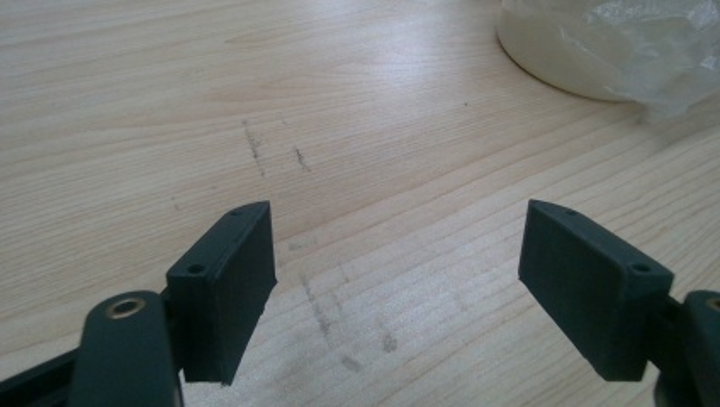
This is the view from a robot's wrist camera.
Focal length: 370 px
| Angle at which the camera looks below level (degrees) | 55 |
